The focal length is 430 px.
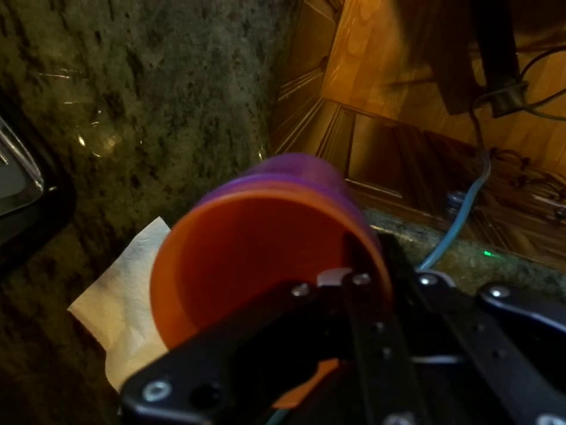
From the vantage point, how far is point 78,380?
540 millimetres

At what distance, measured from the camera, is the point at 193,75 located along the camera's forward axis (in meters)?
0.37

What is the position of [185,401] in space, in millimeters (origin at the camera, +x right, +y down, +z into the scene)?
(-19, 36, 83)

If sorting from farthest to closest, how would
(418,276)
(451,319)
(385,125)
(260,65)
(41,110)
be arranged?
(385,125)
(41,110)
(260,65)
(418,276)
(451,319)

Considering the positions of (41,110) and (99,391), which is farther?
(99,391)

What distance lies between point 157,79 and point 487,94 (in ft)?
3.27

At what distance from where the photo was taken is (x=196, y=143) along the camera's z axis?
15.58 inches

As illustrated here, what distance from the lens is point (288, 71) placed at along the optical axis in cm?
37.2

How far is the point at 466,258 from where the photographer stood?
1.275ft

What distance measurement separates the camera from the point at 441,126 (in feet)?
3.93

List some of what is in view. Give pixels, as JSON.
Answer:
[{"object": "stacked cups", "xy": [257, 254]}]

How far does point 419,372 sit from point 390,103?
119.1 cm

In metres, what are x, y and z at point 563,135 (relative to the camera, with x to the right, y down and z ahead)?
(0.748, -0.206, 1.147)

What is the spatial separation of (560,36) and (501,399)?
1.27m

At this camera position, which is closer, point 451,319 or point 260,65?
point 451,319

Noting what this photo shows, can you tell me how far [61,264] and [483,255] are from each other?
17.04 inches

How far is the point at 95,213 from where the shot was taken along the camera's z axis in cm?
44.4

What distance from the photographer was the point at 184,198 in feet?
1.38
